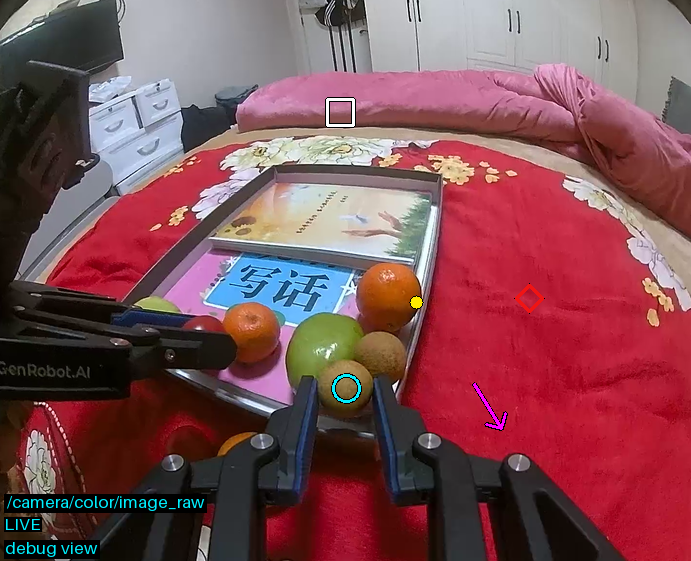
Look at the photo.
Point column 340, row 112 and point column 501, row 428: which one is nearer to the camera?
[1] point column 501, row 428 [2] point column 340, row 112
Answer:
1
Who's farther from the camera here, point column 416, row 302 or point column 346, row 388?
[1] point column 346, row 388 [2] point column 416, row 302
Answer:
2
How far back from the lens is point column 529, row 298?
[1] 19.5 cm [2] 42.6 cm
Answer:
1
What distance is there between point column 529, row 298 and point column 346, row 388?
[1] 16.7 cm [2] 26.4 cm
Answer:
1
